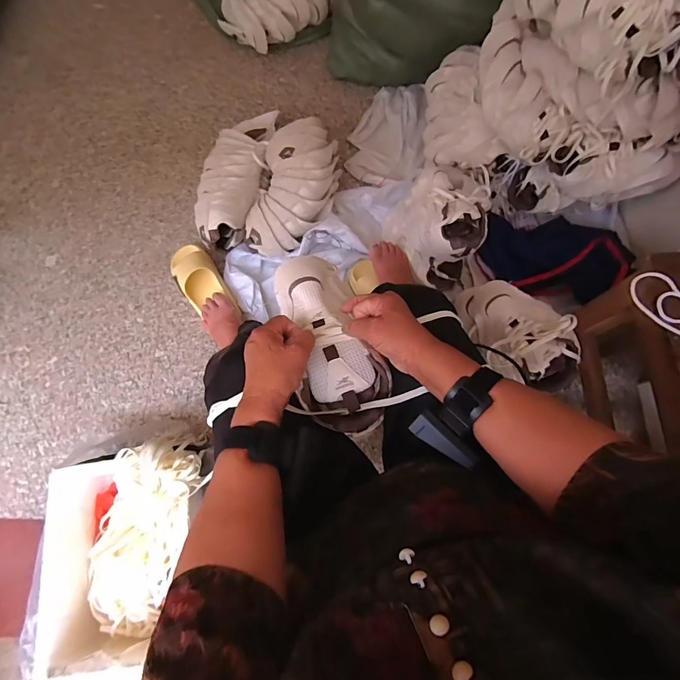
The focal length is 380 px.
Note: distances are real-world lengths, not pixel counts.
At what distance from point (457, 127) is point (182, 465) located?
939 mm

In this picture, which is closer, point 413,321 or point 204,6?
point 413,321

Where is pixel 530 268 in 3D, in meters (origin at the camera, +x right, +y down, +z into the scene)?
(0.453, -0.170, 0.912)

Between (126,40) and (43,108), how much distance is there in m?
0.360

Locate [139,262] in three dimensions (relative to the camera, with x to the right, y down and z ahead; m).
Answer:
(-0.530, -0.205, 0.981)

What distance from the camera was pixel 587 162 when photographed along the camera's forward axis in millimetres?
769

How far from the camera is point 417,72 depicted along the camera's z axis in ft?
3.479

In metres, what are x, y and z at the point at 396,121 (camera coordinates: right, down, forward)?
(0.160, -0.625, 1.086)

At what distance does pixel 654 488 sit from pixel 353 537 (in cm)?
22.2

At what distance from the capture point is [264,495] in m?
0.321

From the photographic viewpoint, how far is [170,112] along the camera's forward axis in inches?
44.66

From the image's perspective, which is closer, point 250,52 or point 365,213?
point 365,213

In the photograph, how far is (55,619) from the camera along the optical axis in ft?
2.015

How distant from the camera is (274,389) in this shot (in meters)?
0.371

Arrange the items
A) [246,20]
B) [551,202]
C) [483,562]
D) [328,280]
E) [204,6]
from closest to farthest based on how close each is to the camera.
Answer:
[483,562] < [328,280] < [551,202] < [246,20] < [204,6]

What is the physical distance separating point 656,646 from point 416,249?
775 mm

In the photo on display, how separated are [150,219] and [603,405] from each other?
112.0 centimetres

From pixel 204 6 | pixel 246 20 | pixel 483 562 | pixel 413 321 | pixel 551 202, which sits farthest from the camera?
pixel 204 6

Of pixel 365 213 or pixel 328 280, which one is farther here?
pixel 365 213

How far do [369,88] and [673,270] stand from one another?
1.015 m

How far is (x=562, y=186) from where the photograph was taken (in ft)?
2.709

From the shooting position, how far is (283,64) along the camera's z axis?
3.958ft

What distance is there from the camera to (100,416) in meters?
0.858
